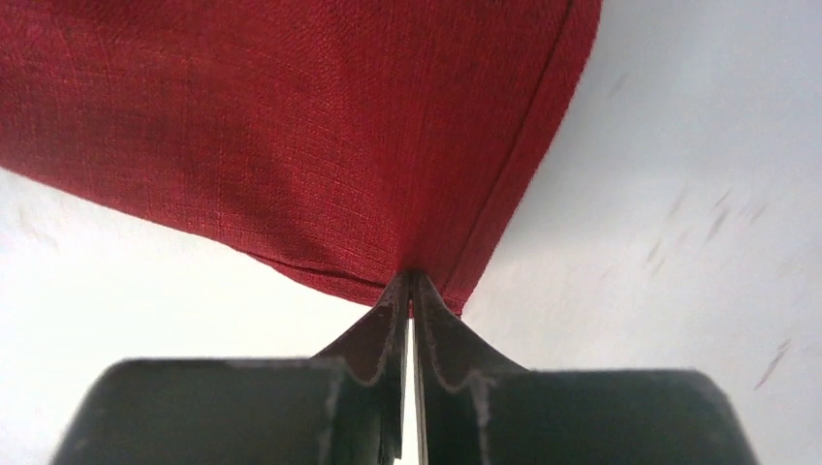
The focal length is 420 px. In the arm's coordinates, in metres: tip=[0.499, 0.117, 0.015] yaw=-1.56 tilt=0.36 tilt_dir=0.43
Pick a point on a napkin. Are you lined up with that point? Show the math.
Napkin: at (290, 127)
Where the gripper would land: (410, 277)
Gap right in the image ~ -0.038 m
Gap up in the image ~ 0.053 m
Image right, in the arm's axes = (cos(yaw), sin(yaw)) = (cos(-1.56), sin(-1.56)) = (0.011, -1.000)
Image up, in the arm's axes = (-sin(yaw), cos(yaw)) = (1.000, 0.011)
Move = gap right * image right + gap up * image up = -0.038 * (0.011, -1.000) + 0.053 * (1.000, 0.011) = (0.053, 0.039) m
Target = tip + move = (0.499, 0.117) + (0.053, 0.039) = (0.552, 0.156) m
Length of the move = sqrt(0.053**2 + 0.039**2) = 0.066 m
Lined up (within 0.02 m)? 0.066 >= 0.02, so no
